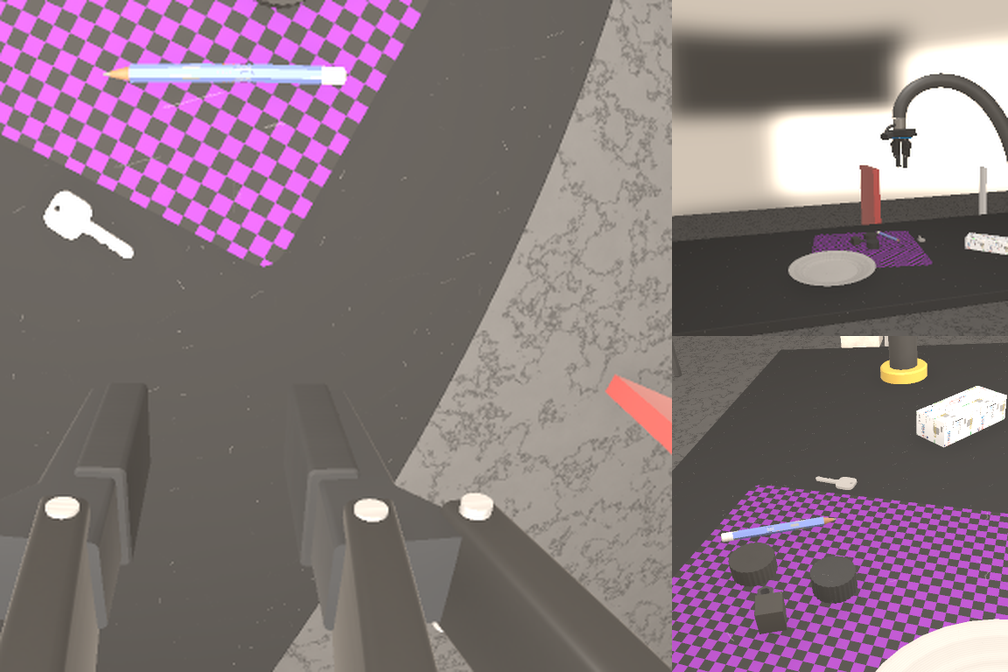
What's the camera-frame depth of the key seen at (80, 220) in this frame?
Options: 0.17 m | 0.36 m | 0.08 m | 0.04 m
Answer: 0.36 m
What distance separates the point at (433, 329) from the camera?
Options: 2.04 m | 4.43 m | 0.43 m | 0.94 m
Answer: 0.43 m
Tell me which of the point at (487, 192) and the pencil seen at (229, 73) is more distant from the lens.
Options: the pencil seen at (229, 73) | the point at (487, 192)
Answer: the point at (487, 192)
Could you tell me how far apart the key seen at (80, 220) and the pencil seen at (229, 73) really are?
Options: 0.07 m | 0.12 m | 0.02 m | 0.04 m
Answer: 0.12 m
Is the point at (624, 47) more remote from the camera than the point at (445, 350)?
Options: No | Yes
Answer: Yes
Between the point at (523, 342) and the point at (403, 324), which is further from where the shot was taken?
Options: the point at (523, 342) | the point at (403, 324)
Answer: the point at (523, 342)
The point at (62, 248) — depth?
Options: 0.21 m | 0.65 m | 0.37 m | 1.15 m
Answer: 0.37 m
